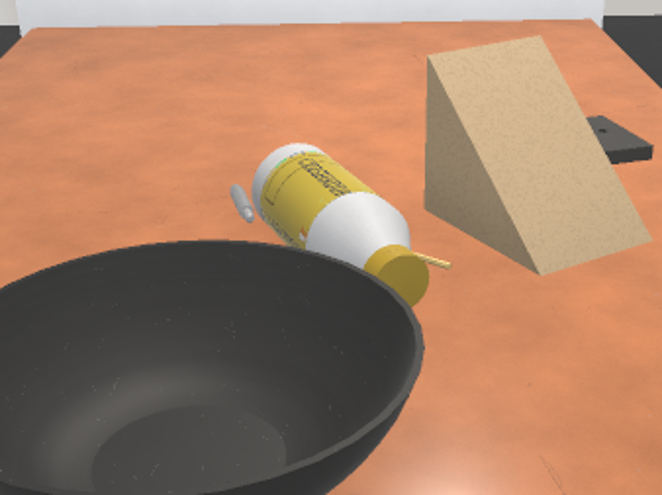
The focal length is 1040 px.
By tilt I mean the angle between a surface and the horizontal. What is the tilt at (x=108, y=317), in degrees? 55°
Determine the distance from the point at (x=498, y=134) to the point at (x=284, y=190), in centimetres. 12.8 centimeters
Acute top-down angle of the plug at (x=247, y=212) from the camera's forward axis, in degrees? 14°
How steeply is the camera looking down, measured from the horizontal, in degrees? 25°
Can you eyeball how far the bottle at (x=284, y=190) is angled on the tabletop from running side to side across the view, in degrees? 67°
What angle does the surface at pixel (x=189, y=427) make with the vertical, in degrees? 90°
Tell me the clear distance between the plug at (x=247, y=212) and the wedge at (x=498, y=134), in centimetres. 10.3 centimeters
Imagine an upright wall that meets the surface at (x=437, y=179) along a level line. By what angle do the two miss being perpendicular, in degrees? 90°
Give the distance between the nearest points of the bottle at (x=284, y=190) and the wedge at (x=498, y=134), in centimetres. 5.5 centimeters
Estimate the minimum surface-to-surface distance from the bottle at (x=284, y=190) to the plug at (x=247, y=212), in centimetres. 1.6 centimeters
